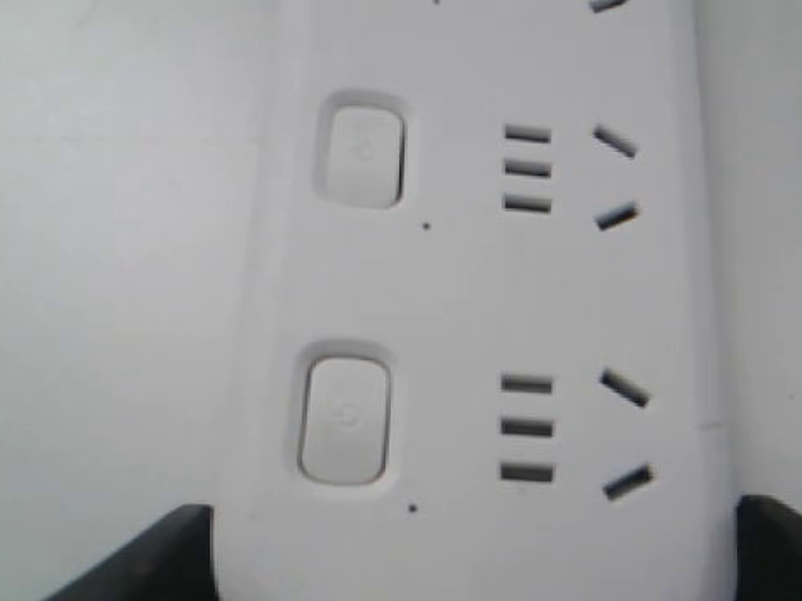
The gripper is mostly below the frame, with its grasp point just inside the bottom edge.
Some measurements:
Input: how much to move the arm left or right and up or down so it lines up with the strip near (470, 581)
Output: left: 0.1 centimetres, then up: 0.9 centimetres
